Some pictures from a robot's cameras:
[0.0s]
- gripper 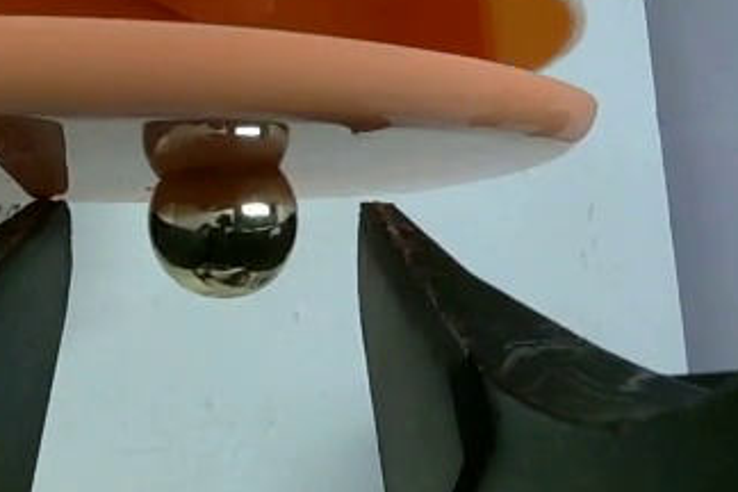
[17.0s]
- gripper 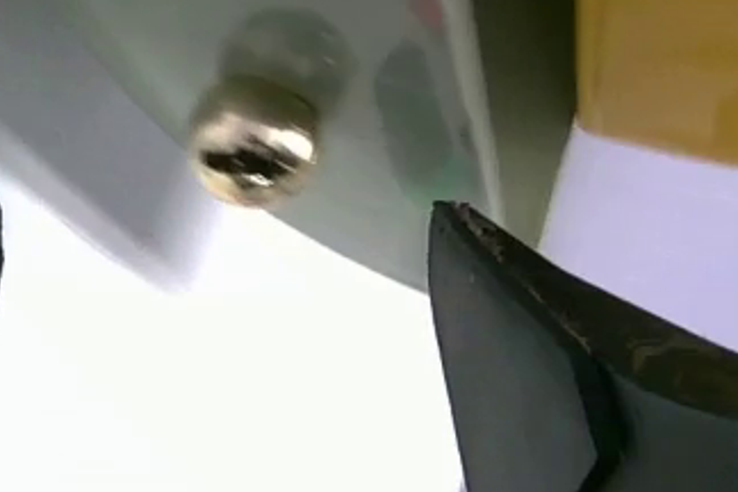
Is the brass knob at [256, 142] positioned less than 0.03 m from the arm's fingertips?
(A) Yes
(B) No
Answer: A
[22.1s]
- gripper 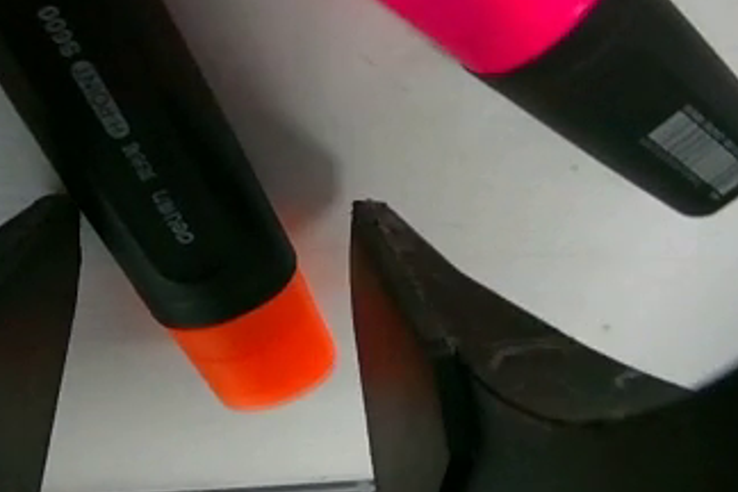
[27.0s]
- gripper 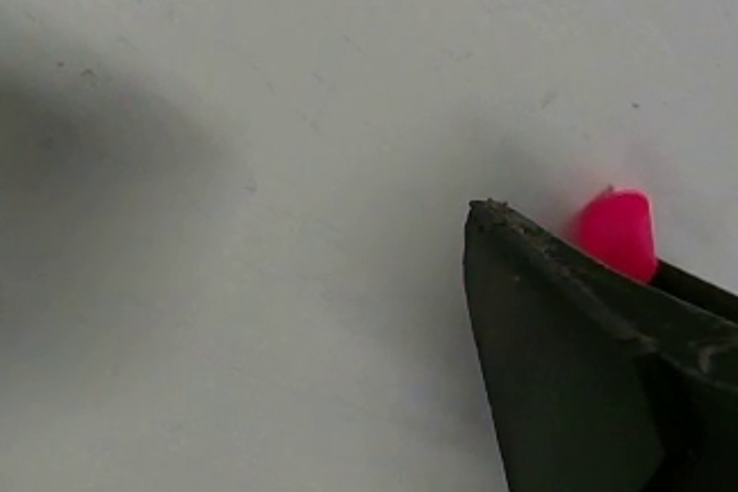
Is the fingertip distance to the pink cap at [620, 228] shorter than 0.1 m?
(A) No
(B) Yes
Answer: A
